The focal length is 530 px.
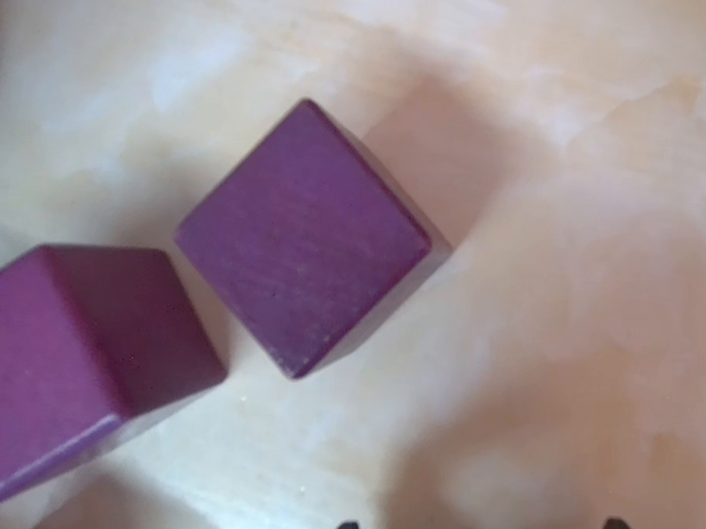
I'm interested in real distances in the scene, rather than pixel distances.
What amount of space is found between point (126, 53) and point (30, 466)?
0.08 meters

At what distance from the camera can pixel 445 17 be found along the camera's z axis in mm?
105

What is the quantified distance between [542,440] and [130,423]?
7.2 centimetres

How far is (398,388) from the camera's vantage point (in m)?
0.11

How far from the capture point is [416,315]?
10.6cm

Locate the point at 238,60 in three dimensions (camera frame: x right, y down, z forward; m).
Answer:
(-0.022, -0.040, 0.117)

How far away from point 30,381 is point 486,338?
0.245ft

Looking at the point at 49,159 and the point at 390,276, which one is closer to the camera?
the point at 390,276

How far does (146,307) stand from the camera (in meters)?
0.10

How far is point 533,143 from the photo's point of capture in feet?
0.33

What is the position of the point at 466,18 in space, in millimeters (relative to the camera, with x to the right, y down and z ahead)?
(24, -47, 104)

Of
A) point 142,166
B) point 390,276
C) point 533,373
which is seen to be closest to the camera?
point 390,276

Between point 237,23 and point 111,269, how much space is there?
0.05 m

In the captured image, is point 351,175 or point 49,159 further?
point 49,159

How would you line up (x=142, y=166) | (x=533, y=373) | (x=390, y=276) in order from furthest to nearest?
(x=142, y=166) > (x=533, y=373) > (x=390, y=276)

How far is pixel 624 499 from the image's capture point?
0.09 metres

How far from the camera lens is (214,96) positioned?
0.389 ft

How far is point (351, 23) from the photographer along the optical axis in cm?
11.1

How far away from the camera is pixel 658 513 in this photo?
92mm

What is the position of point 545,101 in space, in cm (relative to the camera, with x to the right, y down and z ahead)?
(3.9, -3.1, 10.0)

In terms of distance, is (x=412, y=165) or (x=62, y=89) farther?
(x=62, y=89)

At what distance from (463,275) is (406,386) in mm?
24

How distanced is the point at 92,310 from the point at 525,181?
0.254 ft
